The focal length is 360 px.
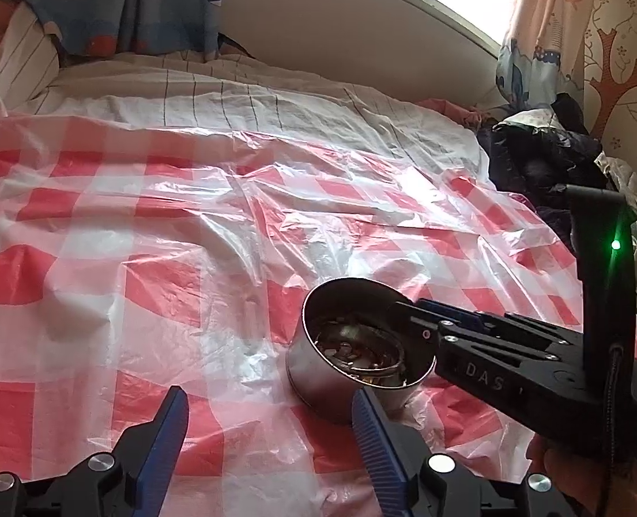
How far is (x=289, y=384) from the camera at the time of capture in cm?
22.6

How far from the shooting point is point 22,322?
15.5 centimetres

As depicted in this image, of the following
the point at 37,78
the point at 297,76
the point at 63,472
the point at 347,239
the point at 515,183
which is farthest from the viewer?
the point at 297,76

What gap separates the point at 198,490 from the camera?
0.13m

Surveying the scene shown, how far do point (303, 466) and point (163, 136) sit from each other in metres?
0.39

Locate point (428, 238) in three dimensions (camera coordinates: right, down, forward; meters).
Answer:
(0.140, -0.027, 0.437)

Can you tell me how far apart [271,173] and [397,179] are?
9.33 inches

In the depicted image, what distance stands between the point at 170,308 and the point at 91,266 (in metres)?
0.06

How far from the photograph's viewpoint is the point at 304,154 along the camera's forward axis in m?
0.51

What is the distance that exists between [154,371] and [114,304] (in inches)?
1.90

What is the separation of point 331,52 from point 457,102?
0.56m

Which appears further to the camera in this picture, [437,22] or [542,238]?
[437,22]

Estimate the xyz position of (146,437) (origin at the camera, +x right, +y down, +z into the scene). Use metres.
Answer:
(-0.045, 0.047, 0.077)

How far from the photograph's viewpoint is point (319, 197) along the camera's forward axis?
0.42 m

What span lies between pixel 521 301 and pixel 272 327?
299 millimetres

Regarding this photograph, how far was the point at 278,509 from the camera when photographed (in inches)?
5.58

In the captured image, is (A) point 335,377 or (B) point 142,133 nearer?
(A) point 335,377

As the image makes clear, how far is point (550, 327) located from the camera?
19.6 cm

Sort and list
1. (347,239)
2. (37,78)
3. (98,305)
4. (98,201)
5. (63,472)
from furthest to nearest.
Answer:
(37,78) → (347,239) → (98,201) → (98,305) → (63,472)

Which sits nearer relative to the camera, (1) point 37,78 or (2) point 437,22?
(1) point 37,78

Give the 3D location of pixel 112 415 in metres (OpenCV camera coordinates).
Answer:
(-0.093, 0.070, 0.130)

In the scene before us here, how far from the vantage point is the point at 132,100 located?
1.742ft

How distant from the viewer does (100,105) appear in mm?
489
